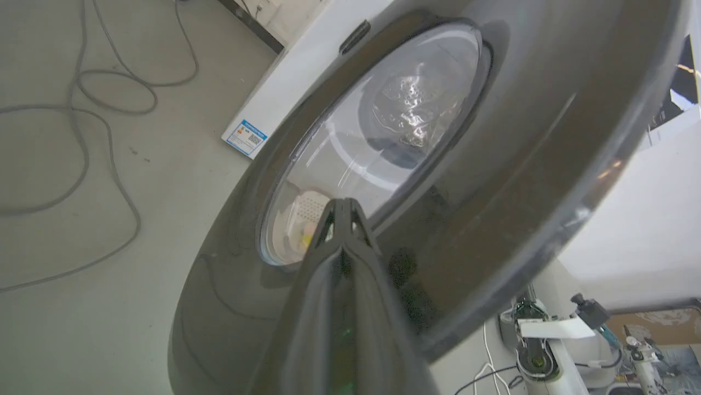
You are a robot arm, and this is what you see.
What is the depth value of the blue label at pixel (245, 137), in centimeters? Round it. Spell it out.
sixty-seven centimetres

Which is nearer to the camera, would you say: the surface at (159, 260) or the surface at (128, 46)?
the surface at (159, 260)

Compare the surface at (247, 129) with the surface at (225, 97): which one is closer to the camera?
the surface at (247, 129)

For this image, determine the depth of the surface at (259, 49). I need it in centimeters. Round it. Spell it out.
ninety-one centimetres

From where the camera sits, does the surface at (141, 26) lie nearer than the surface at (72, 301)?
no

